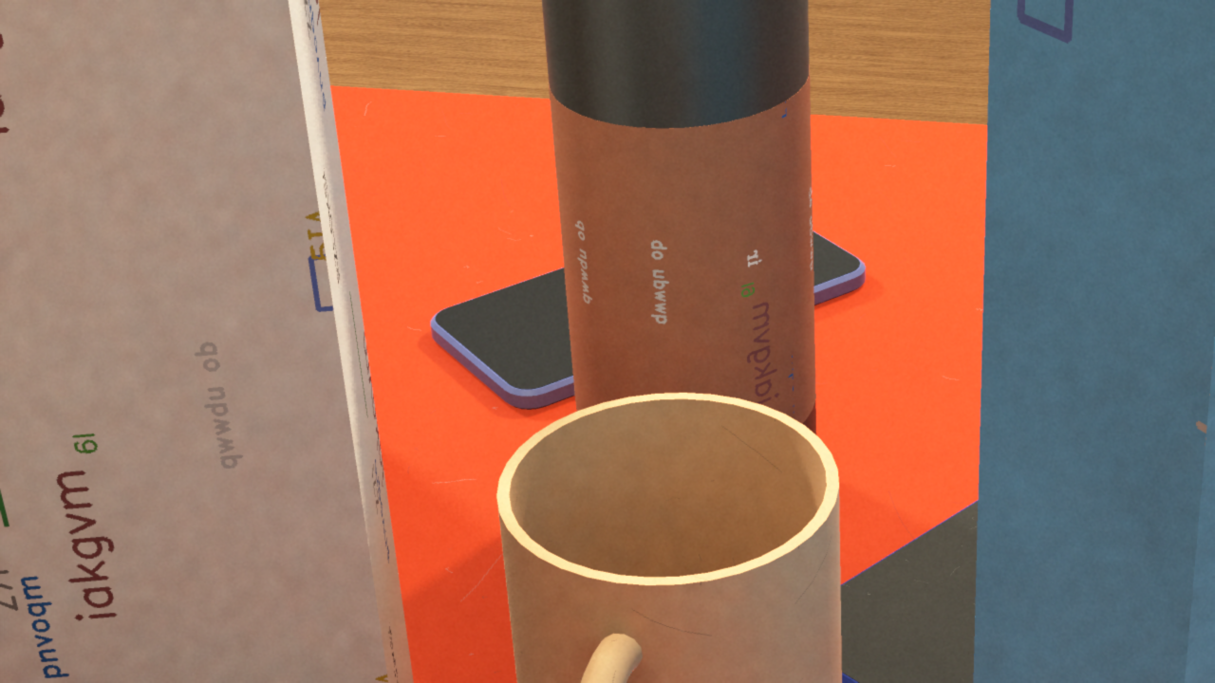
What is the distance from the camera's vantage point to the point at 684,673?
509 millimetres

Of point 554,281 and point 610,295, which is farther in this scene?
point 554,281

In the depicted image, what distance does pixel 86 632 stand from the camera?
533 mm

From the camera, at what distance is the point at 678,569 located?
0.593 meters

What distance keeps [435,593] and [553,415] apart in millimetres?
106

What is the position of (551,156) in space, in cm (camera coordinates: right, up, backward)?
(-2.4, 8.0, -94.1)

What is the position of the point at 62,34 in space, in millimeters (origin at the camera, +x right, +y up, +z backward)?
(-114, 64, -455)

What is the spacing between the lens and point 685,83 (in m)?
0.593

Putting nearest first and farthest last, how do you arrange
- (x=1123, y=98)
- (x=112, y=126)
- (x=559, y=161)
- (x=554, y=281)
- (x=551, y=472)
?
1. (x=1123, y=98)
2. (x=112, y=126)
3. (x=551, y=472)
4. (x=559, y=161)
5. (x=554, y=281)

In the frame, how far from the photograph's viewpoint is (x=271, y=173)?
474mm

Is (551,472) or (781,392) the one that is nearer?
(551,472)

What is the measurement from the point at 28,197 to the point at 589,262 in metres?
0.203

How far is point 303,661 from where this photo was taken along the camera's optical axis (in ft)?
1.774

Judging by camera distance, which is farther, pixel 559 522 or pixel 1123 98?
pixel 559 522

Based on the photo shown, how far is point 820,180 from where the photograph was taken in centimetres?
90.4

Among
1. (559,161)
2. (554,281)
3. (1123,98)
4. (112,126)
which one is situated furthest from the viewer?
(554,281)

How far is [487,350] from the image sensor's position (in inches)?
30.86

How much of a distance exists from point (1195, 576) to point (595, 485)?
238 mm

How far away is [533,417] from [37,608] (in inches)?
10.18

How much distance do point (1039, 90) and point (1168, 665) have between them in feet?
0.332

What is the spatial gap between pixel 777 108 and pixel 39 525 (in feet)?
0.761

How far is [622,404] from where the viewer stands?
0.565 metres

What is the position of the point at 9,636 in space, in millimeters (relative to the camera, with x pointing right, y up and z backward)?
(-146, -72, -532)
